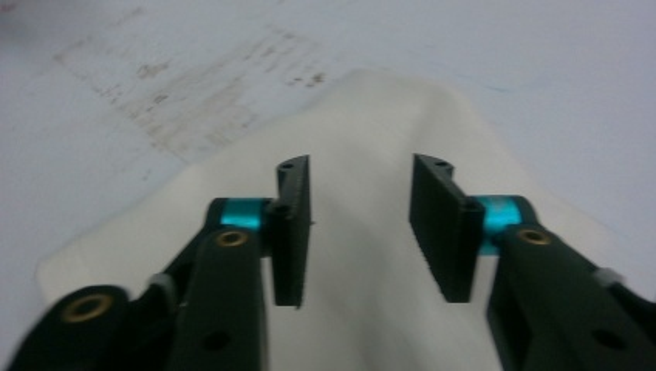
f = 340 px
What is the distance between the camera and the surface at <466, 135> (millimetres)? Looks like 197 millimetres.
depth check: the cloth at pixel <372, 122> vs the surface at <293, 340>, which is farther The more distant is the cloth at pixel <372, 122>.
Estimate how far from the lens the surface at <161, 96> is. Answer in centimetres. I'd estimate 21.9 centimetres.
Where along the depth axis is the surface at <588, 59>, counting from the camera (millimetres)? About 226 millimetres from the camera.
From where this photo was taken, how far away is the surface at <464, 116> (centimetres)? Somewhere near 20.4 centimetres.
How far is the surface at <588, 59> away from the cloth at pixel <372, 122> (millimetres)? It's about 159 millimetres.
